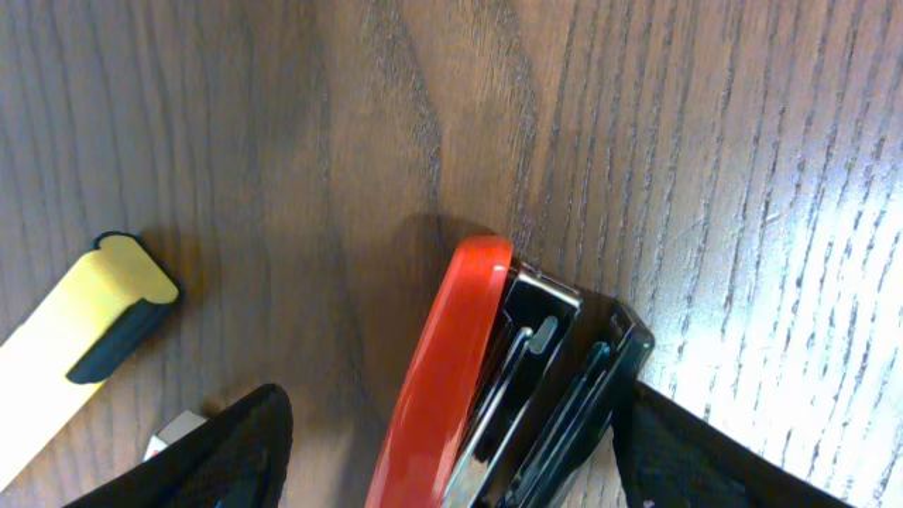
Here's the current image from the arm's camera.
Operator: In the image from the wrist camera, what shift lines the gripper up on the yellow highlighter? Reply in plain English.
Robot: I'd say 78mm to the left and 17mm up.
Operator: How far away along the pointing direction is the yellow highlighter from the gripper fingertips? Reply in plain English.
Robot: I'd say 19mm.
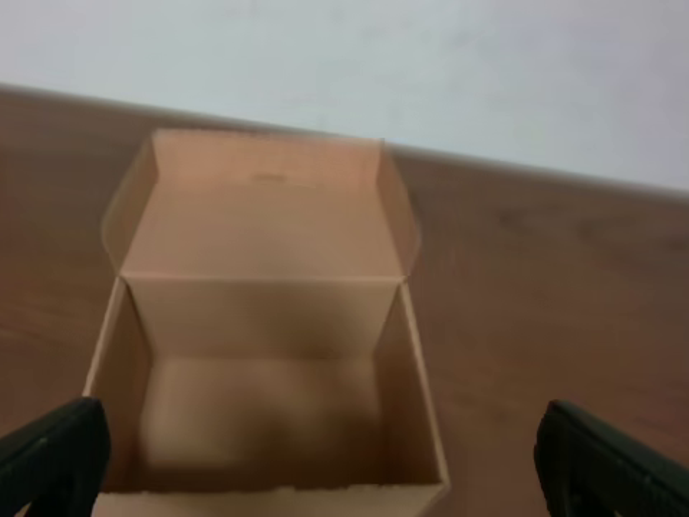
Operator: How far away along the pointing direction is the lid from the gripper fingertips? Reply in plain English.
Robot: I'd say 289mm.
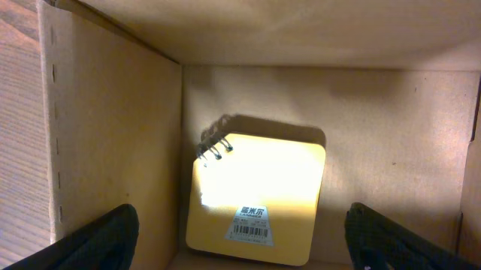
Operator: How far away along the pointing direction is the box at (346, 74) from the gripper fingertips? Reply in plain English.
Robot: I'd say 82mm.
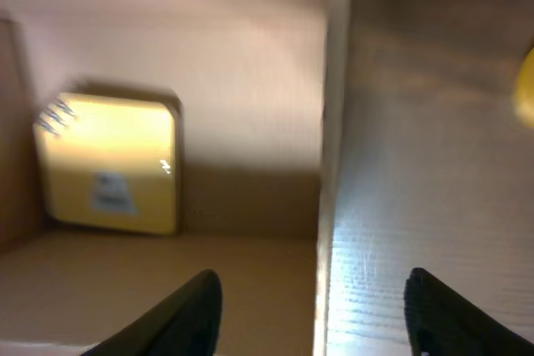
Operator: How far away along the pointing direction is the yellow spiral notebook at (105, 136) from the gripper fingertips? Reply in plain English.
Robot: I'd say 108mm.
